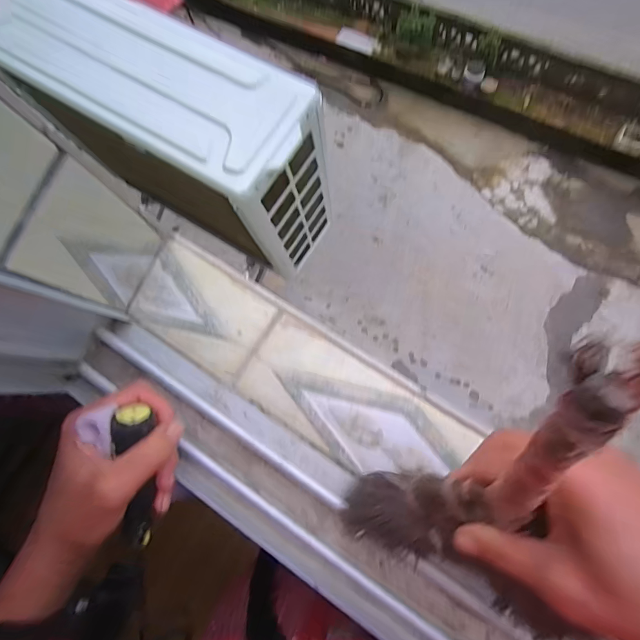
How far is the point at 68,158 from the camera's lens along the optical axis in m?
0.239

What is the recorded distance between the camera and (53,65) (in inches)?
29.45

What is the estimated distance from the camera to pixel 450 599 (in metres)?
0.292

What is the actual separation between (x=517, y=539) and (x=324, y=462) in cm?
15.2

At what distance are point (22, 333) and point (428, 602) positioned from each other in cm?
36.9

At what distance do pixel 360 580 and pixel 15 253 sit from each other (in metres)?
0.322

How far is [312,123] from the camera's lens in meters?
0.698

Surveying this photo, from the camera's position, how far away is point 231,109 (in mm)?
657

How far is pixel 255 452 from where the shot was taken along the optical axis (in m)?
0.318

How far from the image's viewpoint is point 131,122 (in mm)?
692

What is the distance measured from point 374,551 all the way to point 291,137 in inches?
24.77

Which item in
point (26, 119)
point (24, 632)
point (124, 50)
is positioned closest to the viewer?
point (26, 119)

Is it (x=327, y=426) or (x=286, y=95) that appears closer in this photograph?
(x=327, y=426)

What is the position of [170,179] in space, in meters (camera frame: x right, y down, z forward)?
(-0.509, -0.477, 1.227)

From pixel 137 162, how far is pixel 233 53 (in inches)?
24.79

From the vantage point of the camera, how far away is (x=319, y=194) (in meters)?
0.936

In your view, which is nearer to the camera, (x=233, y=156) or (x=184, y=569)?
(x=184, y=569)

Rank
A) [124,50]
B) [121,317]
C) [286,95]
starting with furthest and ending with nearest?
[124,50]
[286,95]
[121,317]

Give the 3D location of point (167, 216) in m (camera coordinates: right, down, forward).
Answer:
(-0.574, -0.391, 1.368)

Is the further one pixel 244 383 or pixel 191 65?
pixel 191 65

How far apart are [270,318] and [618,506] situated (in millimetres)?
266

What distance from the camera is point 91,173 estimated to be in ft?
0.858

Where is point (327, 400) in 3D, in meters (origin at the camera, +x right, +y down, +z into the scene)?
(0.006, 0.069, 0.328)
